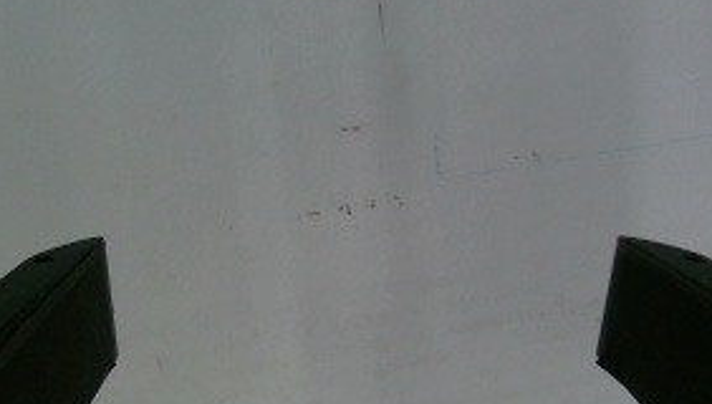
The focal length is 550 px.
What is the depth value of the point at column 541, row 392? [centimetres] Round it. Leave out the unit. 21
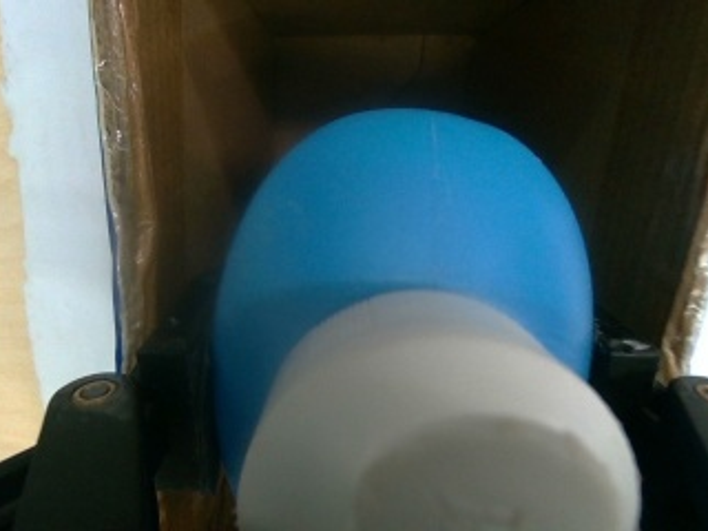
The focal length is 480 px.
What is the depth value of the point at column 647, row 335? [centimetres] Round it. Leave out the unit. 7
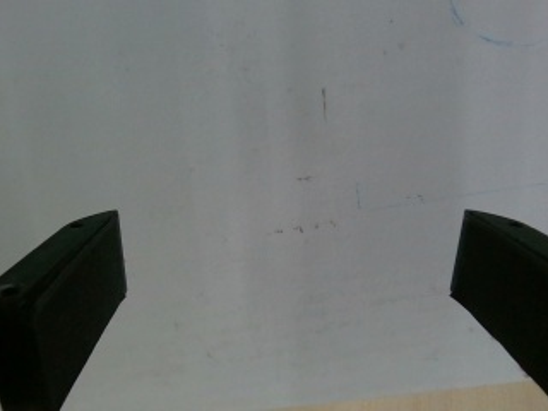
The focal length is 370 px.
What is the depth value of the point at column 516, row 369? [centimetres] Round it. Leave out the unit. 23
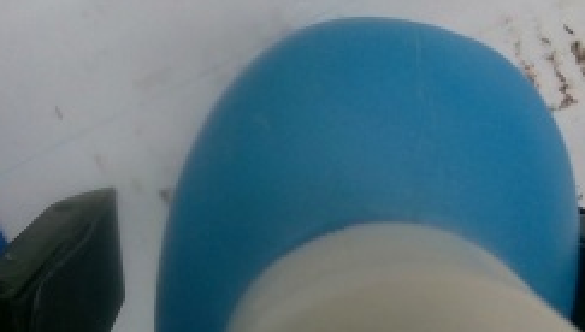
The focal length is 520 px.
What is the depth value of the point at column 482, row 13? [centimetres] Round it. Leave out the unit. 21
